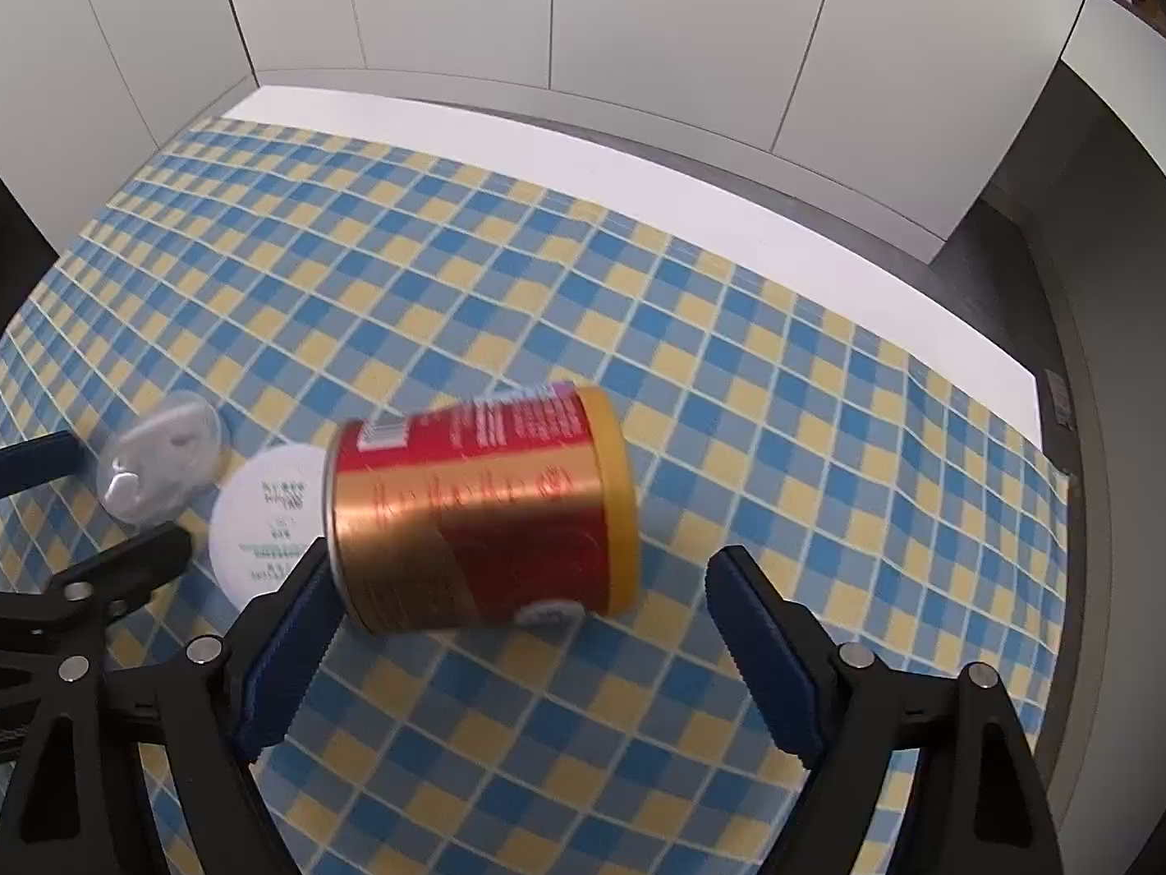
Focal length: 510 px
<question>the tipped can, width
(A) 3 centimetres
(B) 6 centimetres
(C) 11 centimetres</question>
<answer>B</answer>
